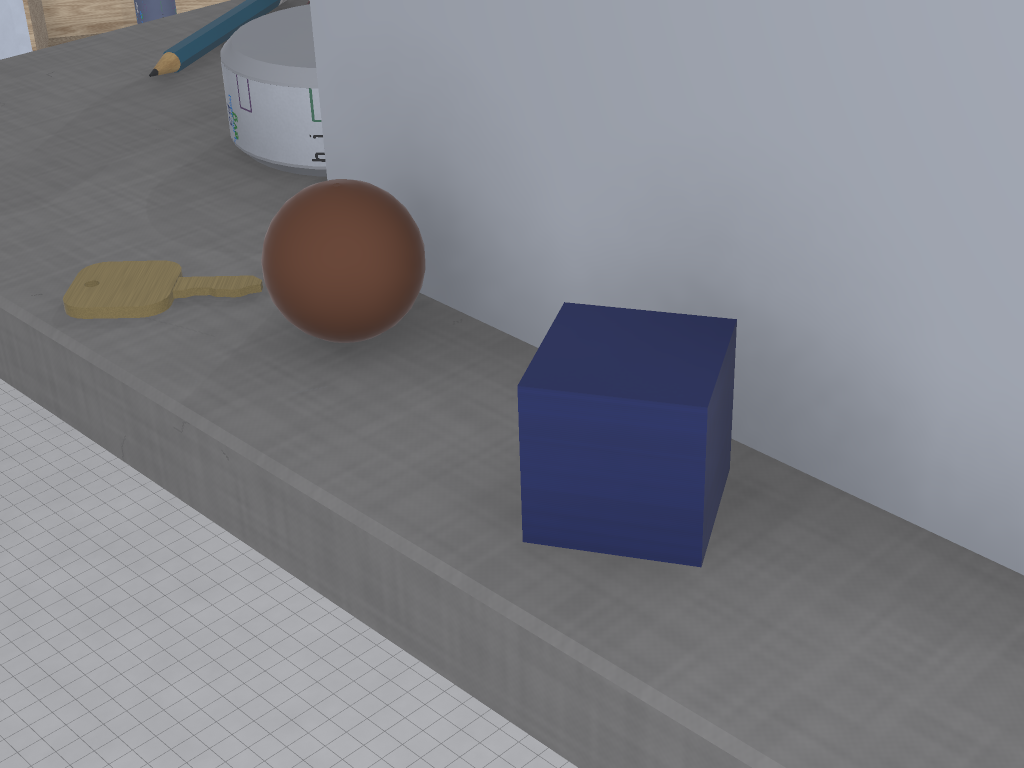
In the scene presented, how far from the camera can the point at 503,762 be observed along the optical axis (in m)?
1.535

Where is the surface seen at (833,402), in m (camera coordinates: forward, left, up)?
(0.300, -0.065, -0.004)

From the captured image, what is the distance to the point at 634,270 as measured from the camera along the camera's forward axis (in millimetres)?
329

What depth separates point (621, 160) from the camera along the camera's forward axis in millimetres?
320

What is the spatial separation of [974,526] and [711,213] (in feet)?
0.266

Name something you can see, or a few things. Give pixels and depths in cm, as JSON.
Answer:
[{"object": "key", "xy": [144, 289], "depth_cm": 39.3}, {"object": "cube", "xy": [627, 432], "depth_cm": 27.5}]

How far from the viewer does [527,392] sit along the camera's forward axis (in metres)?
0.277

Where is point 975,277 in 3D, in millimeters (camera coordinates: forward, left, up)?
(264, -82, 19)

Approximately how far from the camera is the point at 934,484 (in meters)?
0.288

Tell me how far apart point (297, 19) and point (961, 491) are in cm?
30.0

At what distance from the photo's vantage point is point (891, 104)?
26.4 centimetres

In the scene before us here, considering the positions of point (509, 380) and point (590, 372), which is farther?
point (509, 380)

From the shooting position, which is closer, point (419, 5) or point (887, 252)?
point (887, 252)

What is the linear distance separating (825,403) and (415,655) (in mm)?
98

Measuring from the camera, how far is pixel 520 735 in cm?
156.9

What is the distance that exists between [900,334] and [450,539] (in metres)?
0.096

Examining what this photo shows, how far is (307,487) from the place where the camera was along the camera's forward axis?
31.6cm

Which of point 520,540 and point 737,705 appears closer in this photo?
point 737,705
